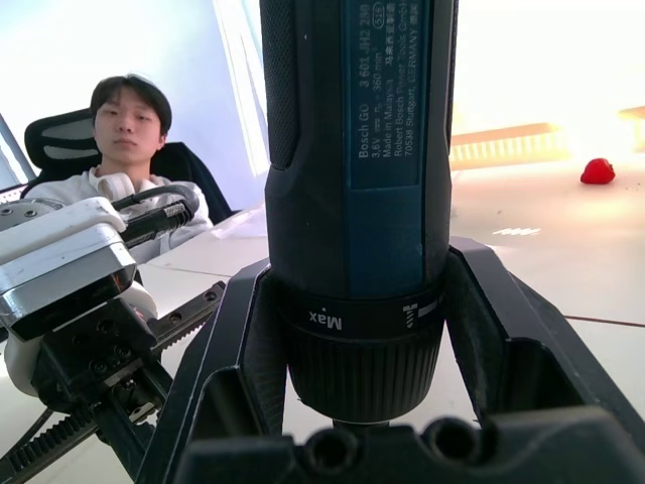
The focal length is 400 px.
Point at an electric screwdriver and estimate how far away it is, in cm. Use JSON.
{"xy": [359, 71], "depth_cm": 6.1}
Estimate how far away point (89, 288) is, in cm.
13.1
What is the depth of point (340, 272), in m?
0.071
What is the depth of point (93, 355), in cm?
14.2
